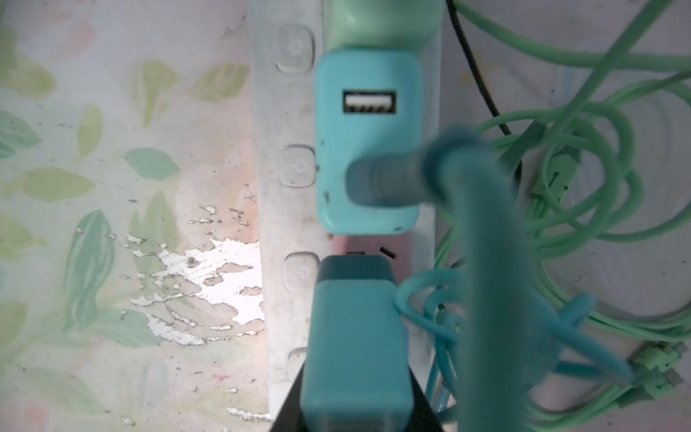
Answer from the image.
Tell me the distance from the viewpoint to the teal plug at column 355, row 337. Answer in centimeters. About 6.4 cm.
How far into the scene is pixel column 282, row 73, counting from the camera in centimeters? About 9.6 cm.
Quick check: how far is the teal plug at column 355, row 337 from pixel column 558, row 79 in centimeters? About 16.3 cm.
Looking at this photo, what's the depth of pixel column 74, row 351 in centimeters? About 13.9 cm.
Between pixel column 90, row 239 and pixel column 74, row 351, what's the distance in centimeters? About 6.3 cm.
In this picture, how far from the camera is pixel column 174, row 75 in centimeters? About 12.3 cm.
